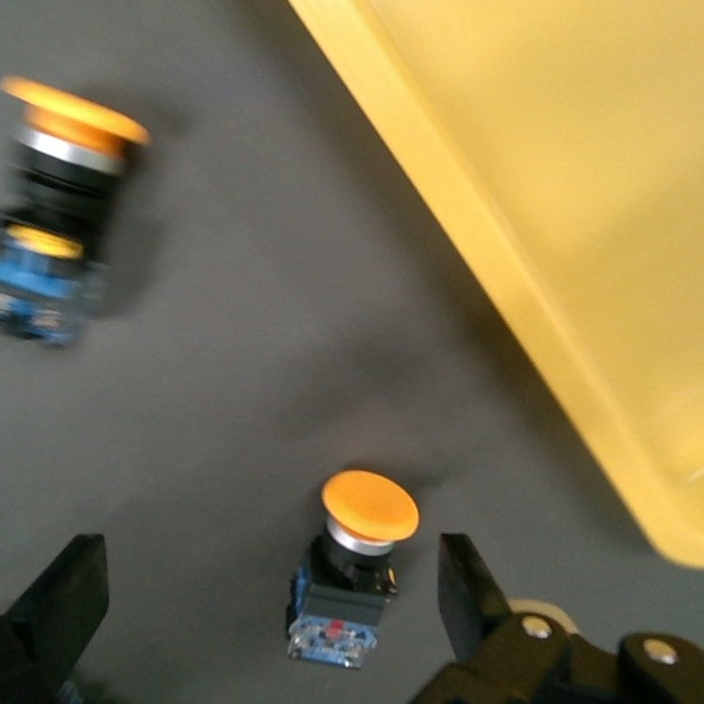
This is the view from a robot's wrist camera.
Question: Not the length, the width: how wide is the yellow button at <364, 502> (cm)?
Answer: About 3.7 cm.

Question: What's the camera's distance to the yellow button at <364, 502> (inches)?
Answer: About 8.5 in.

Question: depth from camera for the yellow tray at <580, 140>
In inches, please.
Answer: About 7.9 in.

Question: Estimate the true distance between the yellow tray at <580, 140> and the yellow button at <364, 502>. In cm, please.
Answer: About 15.4 cm.

